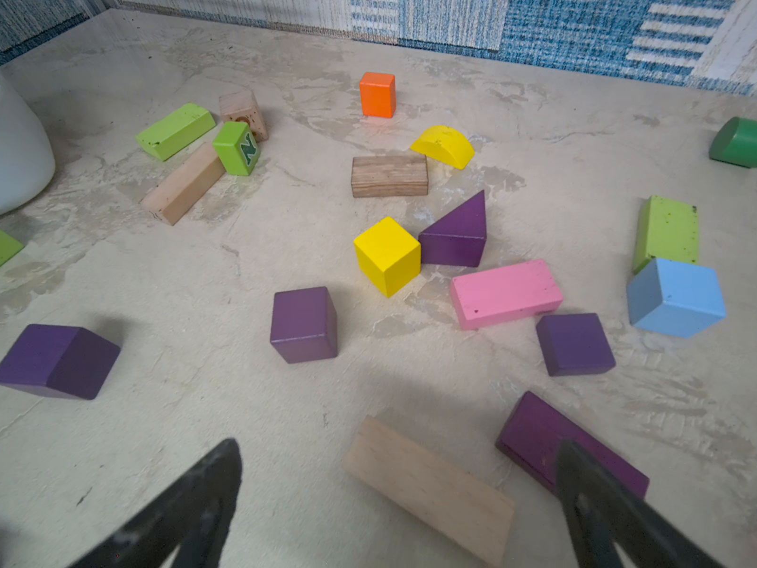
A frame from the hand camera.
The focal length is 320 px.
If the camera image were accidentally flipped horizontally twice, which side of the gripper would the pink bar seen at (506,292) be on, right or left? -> right
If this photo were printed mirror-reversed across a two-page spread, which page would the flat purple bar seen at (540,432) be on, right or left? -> left
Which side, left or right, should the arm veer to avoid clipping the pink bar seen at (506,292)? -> left
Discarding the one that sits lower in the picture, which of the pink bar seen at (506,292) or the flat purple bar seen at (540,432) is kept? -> the pink bar
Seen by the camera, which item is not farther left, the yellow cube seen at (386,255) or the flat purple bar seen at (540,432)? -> the flat purple bar
